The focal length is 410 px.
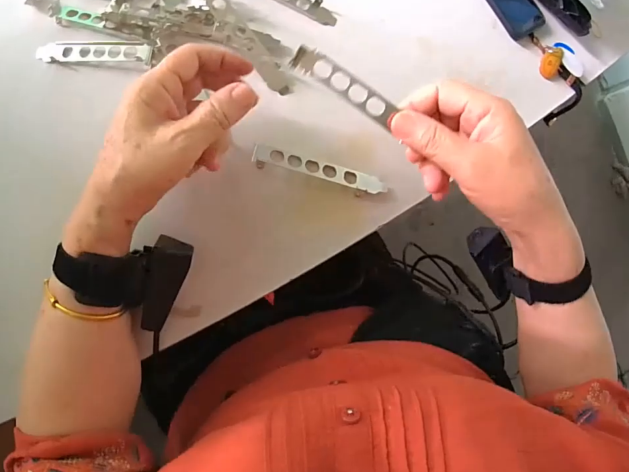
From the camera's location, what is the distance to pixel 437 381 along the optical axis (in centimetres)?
25.9

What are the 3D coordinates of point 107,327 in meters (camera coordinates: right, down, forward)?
(-0.143, 0.067, 0.254)

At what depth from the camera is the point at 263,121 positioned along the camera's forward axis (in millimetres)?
332

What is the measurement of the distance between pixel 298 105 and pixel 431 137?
5.34 inches

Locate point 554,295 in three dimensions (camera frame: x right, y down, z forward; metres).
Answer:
(0.185, 0.049, 0.271)

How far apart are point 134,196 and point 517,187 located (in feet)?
0.79

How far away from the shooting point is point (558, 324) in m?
0.28

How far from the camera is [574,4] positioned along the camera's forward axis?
1.283 feet

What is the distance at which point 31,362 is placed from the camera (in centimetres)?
23.1

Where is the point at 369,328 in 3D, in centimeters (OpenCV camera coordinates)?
(6.1, 10.0, 42.8)

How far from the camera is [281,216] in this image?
334 millimetres

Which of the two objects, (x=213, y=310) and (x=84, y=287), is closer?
(x=84, y=287)

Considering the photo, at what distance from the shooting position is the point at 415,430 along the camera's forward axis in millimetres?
220

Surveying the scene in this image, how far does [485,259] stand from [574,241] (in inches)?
3.53

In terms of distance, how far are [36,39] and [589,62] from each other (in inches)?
25.95

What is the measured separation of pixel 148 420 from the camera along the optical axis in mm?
468

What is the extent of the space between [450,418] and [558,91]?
395 millimetres

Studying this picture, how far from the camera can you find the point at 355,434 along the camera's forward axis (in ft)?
0.73

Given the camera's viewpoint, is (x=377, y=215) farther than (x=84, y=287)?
Yes

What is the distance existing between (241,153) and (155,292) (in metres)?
0.13
